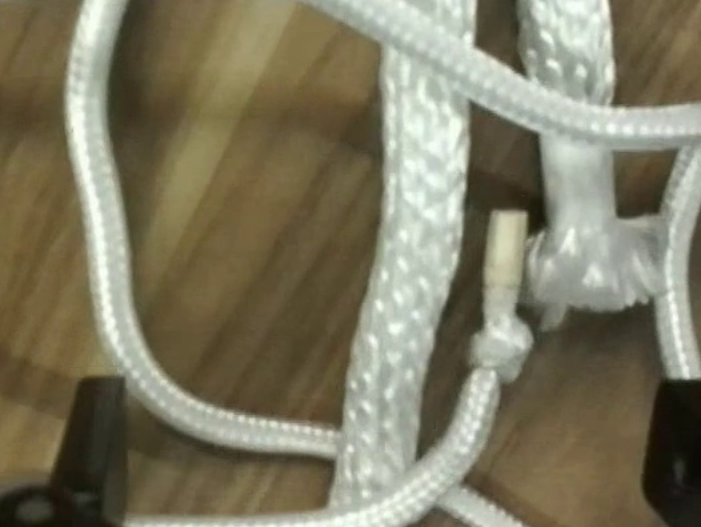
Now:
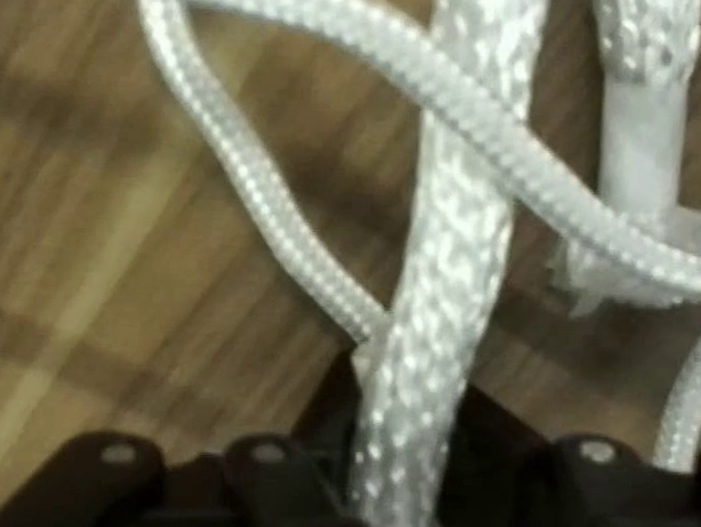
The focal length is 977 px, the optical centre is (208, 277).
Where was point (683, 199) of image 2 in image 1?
[621, 208]
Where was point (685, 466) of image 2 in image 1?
hidden
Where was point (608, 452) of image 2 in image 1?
on the gripper
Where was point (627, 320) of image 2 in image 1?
[595, 323]
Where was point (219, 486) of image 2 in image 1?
on the gripper
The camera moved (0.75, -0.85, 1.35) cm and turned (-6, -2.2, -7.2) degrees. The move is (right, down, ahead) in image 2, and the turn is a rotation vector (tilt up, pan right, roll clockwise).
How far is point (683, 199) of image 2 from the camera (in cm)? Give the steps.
Same point in image 1: (621, 208)
Lens distortion: small
With the camera's turn undone = (621, 208) rotated by (6, 2.2, 7.2) degrees = (683, 159)
Parallax in y = 159 - 199 = -40 px
Pixels from centre = 159 - 277 = -118 px
Depth = (focal length × move down - pixels from centre × move ahead) / parallax = (977 × (-0.85) - (-118) × 1.35) / (-40) = (-830.45 - (-159.3)) / (-40) = -671.15 / (-40) = 16.8 cm
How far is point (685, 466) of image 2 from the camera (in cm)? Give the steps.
Same point in image 1: hidden, so can't triangulate
Estimated depth ≈ 17.4 cm
